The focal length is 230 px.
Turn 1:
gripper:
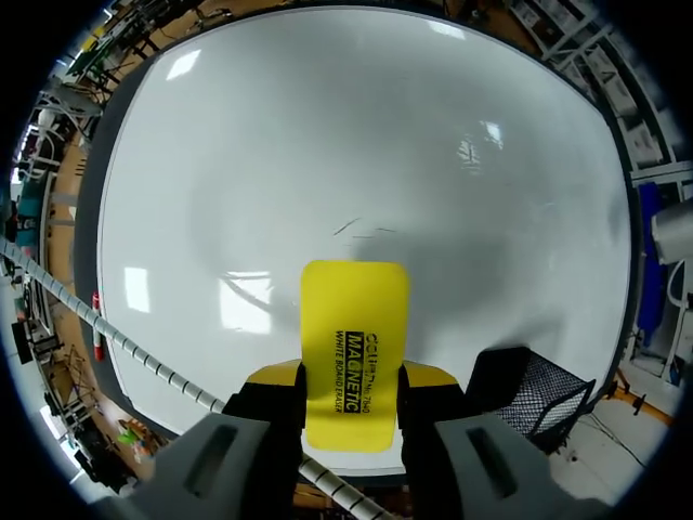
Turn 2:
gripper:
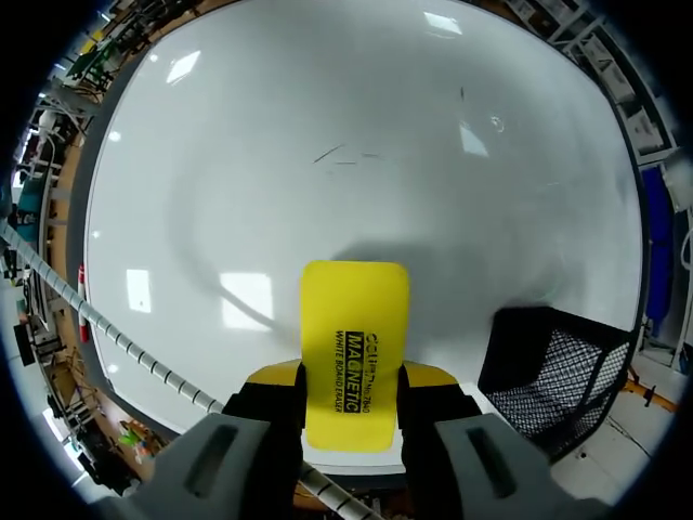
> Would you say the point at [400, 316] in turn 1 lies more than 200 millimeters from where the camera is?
No
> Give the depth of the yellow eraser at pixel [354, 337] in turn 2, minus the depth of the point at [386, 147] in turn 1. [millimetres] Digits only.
-72
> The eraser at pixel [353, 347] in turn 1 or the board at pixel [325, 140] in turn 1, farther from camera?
board
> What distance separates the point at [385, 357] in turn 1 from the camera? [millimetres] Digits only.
89
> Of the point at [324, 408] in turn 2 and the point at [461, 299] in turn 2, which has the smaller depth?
point at [324, 408] in turn 2
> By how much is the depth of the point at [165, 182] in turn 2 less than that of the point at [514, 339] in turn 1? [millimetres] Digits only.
36
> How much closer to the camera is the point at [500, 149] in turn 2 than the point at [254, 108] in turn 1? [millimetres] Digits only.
24
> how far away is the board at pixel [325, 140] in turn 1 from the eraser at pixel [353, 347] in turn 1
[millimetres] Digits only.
153
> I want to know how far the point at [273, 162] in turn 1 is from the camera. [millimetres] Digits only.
163
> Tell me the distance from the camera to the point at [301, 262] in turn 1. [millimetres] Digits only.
168
